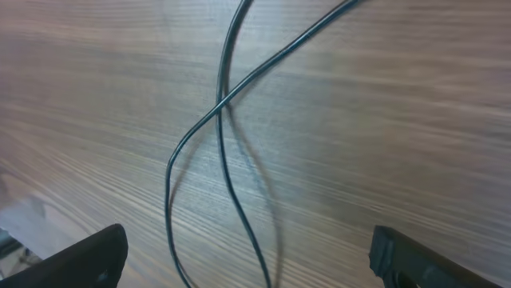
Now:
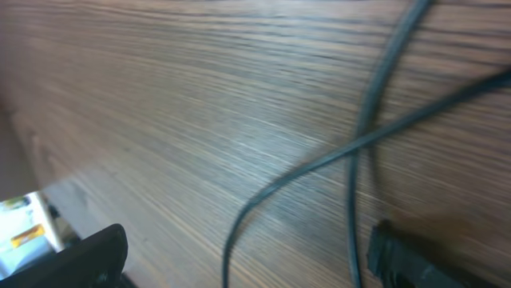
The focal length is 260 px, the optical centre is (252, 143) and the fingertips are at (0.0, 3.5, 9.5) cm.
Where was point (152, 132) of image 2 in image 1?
[104, 128]
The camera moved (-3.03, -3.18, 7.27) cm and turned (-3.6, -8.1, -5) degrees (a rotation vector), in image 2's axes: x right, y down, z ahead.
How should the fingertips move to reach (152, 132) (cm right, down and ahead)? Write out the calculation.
In image 1: (104, 128)
Lens distortion: small
With the camera's turn undone = (104, 128) rotated by (3.6, 8.1, 5) degrees = (151, 102)
Parallax in y = 102 − 132 = -30 px
Pixels from centre = 102 − 143 = -41 px
Depth = (focal length × move down − pixels from centre × move ahead) ÷ parallax = (260 × (-3.18) − (-41) × 7.27) ÷ (-30) = (-826.8 − (-298.07)) ÷ (-30) = -528.73 ÷ (-30) = 17.6 cm
Right of the camera = (x − centre x) × depth ÷ focal length = (152 − 252) × 17.6 ÷ 260 = -6.8 cm
Down from the camera = (y − centre y) × depth ÷ focal length = (132 − 143) × 17.6 ÷ 260 = -0.7 cm
Offset = (right, down, depth) − fingertips = (-6.8, -0.7, 17.6) − (0.0, 3.5, 9.5) = (-6.8, -4.2, 8.1) cm
Between the fingers? no
